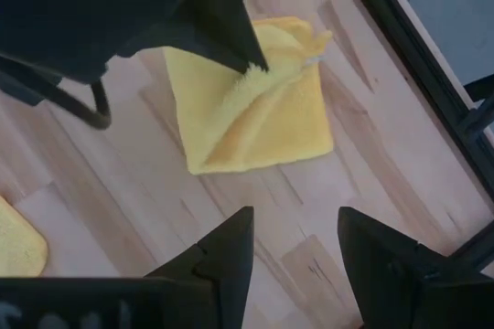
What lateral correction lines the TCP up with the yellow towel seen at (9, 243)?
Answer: Left: 24.8 centimeters
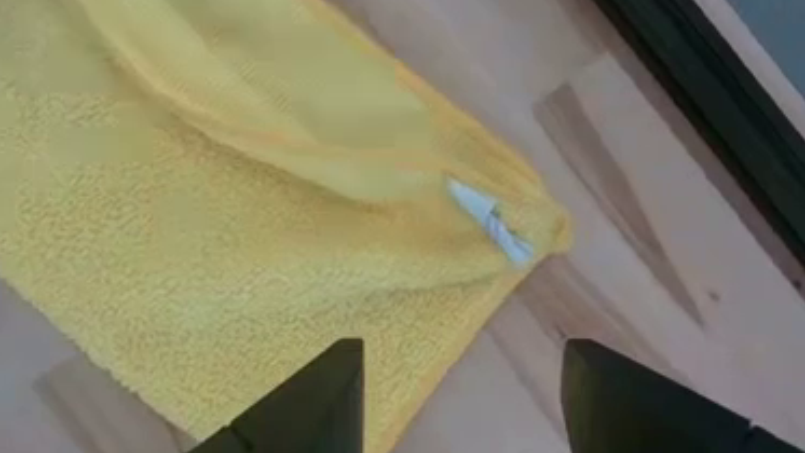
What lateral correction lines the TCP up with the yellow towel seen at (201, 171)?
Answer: Left: 8.0 centimeters
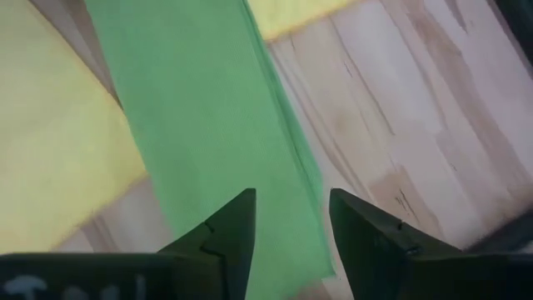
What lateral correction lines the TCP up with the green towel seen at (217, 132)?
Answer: Left: 5.9 centimeters
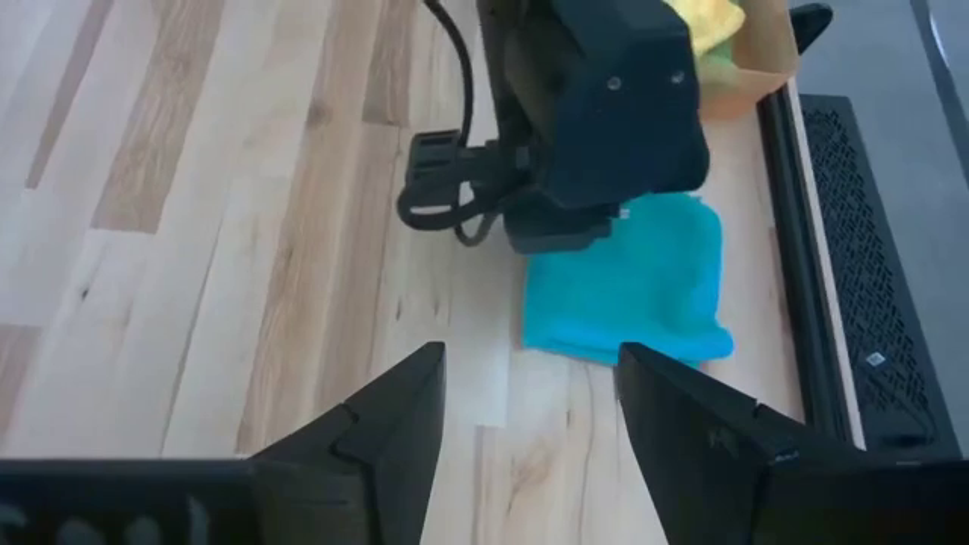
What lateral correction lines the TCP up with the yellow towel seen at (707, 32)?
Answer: Right: 16.9 centimeters
